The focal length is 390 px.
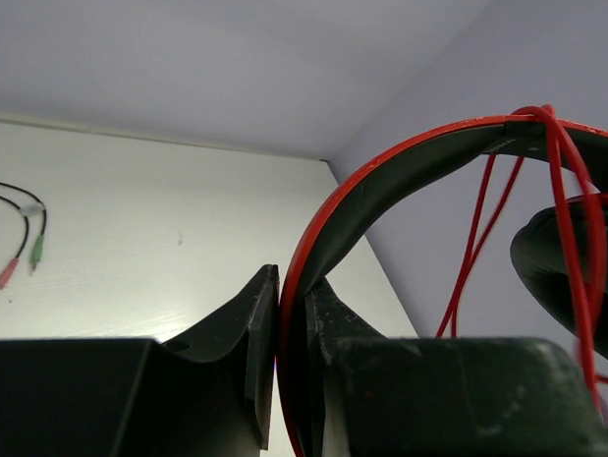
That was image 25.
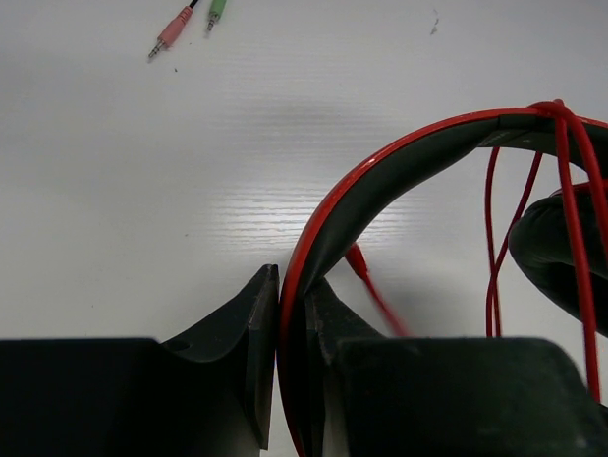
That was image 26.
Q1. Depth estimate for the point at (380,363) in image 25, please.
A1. 3.2cm.

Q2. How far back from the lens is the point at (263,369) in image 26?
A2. 9.7cm.

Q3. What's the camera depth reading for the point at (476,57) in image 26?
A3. 32.2cm.

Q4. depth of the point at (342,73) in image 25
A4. 70.1cm.

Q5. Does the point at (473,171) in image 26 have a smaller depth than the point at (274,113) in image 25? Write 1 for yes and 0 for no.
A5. 1

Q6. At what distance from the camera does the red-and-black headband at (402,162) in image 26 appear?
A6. 12.3cm.

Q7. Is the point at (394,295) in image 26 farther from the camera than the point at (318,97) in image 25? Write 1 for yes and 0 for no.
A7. 0

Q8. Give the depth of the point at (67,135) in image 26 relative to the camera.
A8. 23.2cm.

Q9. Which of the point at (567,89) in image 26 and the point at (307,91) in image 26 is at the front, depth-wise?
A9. The point at (307,91) in image 26.

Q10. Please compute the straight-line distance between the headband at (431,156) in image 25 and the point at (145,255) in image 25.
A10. 46.4cm.

